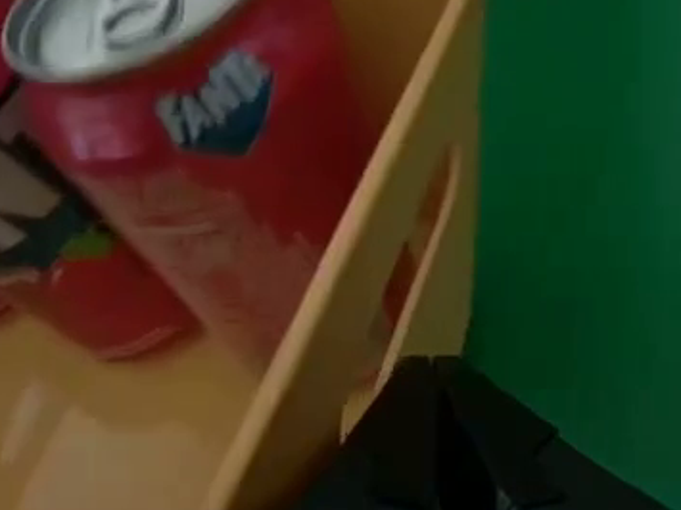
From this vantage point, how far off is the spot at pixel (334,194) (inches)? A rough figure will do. 6 in, roughly.
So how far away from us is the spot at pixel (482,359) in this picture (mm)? Estimated at 192 mm.
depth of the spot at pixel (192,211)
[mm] About 132 mm.
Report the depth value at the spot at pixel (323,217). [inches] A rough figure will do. It's 6 in away.
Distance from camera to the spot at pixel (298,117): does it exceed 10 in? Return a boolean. false
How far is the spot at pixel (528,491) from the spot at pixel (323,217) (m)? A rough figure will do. It's about 0.09 m.
